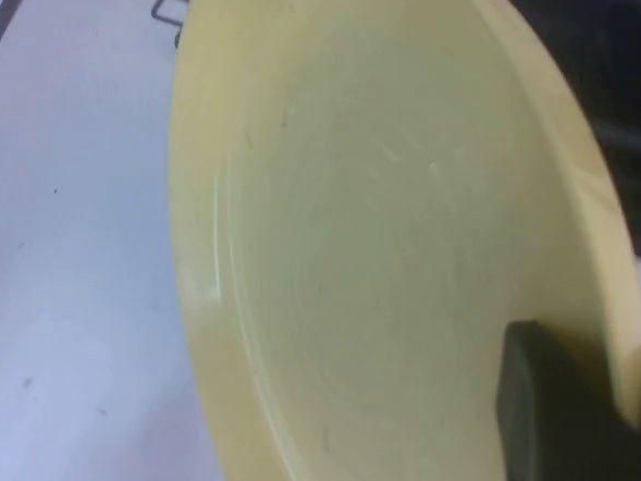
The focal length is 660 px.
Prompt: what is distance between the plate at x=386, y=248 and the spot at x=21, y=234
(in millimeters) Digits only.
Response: 451

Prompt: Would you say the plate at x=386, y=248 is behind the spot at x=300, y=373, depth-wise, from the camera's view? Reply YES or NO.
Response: NO

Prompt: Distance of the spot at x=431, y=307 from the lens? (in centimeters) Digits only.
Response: 16.4

